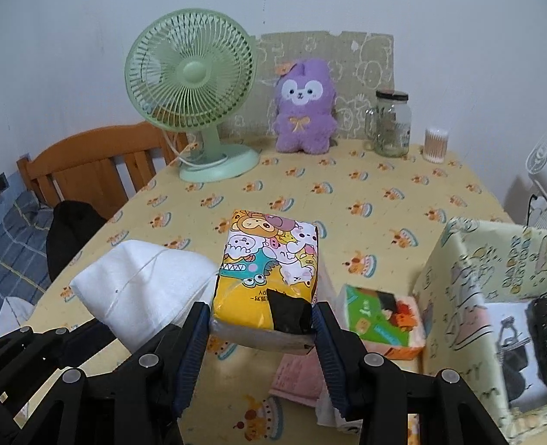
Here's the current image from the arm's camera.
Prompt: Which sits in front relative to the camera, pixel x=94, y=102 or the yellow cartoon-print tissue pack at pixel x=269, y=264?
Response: the yellow cartoon-print tissue pack at pixel x=269, y=264

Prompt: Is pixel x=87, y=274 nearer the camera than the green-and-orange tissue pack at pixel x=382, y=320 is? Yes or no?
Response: yes

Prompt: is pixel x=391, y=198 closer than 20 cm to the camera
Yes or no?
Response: no

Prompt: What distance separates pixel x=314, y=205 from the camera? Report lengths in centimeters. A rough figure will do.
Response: approx. 40 cm

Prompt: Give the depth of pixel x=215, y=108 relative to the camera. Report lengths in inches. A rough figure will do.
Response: approx. 17 in

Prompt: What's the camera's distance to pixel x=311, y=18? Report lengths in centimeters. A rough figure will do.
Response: approx. 49 cm

